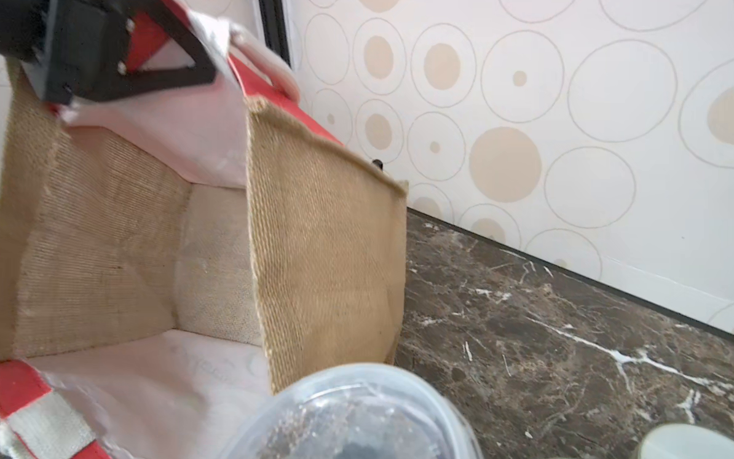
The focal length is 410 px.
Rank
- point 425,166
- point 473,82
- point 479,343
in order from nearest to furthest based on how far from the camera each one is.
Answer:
1. point 479,343
2. point 473,82
3. point 425,166

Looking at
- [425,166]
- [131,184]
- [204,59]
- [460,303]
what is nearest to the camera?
[204,59]

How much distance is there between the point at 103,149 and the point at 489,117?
0.489 m

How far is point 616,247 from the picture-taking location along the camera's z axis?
57.1 cm

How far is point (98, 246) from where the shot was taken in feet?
0.960

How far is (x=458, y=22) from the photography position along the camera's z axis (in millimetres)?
581

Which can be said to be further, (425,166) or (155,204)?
(425,166)

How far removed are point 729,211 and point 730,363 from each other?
0.500 feet

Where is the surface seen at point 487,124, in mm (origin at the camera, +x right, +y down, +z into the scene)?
(166, -134, 613)

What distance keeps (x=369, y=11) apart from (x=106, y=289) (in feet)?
1.742

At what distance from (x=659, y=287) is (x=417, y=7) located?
46.8 centimetres

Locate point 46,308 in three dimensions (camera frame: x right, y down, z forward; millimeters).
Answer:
(-222, 51, 263)

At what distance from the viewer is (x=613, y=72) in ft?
1.634

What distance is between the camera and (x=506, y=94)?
0.580m

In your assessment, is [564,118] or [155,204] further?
[564,118]

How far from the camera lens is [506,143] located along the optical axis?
607 mm

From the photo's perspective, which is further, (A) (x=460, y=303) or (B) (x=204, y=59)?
(A) (x=460, y=303)

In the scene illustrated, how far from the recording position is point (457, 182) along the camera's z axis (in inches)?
26.87

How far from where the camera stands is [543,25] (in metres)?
0.521

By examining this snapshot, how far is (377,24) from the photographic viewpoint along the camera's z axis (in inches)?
25.75

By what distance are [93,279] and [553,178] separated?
55.1 centimetres

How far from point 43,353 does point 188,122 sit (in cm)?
18.3

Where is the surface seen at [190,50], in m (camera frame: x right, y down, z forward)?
(-0.111, -0.102, 0.258)
